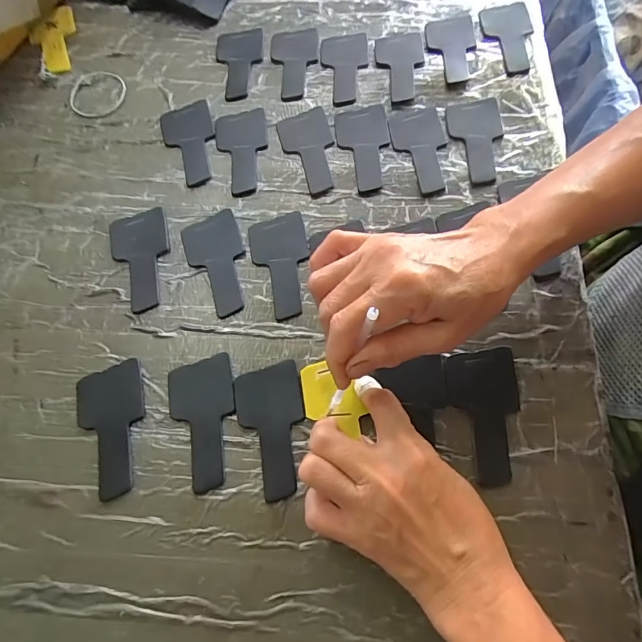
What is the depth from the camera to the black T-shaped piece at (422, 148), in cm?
37.3
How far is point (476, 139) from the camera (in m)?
0.369
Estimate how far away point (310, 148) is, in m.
0.378
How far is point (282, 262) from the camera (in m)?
0.336
